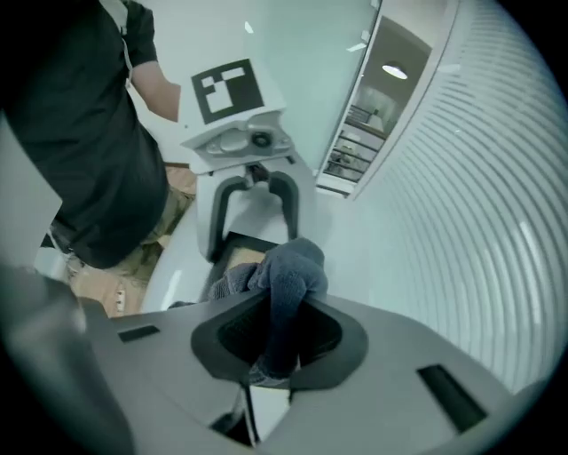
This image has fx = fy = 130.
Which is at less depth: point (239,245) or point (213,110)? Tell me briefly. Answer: Point (213,110) is nearer.
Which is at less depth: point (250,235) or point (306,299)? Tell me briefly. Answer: Point (306,299) is nearer.
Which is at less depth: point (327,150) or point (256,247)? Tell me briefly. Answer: Point (256,247) is nearer.
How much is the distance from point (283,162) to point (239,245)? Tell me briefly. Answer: ~10.6 centimetres
